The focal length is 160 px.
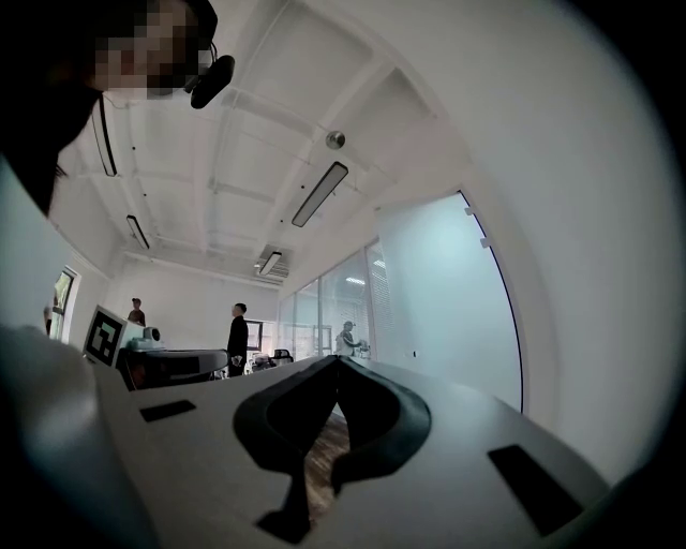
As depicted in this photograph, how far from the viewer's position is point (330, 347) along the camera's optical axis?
2.419 m

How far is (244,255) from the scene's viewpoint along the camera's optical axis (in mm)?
4421

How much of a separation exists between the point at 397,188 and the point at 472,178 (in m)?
0.959

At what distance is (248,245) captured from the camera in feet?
13.335

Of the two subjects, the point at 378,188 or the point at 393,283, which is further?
the point at 378,188

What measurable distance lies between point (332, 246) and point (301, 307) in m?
1.568

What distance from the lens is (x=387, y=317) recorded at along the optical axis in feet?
5.668

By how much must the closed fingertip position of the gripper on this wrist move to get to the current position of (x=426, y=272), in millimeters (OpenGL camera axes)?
(650, 63, -1060)

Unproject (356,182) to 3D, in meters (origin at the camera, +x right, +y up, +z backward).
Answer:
(0.241, 1.562, -2.552)

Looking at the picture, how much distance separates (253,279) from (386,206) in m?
4.431

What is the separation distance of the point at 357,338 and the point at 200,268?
4.598m

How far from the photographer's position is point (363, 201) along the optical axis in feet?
8.110

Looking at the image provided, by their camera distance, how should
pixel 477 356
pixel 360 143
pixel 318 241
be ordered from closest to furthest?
pixel 477 356 < pixel 360 143 < pixel 318 241

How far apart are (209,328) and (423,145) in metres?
6.049

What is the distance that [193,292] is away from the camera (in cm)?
360.3

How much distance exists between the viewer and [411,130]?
185.5 cm

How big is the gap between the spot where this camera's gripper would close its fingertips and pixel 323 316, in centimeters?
276.4

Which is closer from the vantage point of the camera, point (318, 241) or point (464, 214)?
point (464, 214)

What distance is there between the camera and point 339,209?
3.050 metres

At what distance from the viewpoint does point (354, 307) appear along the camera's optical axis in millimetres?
2185

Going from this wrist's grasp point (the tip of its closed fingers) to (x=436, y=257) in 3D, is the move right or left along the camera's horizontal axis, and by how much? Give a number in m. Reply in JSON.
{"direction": "right", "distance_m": 0.760}

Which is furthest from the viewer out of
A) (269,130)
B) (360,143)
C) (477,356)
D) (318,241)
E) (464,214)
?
(318,241)

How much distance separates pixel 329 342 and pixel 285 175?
2881 mm

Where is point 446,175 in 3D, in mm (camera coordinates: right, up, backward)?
(1112, 1058, -1403)

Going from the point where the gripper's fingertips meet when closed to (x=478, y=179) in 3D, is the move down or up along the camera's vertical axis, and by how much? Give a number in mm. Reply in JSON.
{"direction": "up", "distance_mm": 940}

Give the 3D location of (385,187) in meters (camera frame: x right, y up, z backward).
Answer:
(0.619, 1.255, -2.133)

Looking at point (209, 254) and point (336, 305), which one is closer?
point (336, 305)
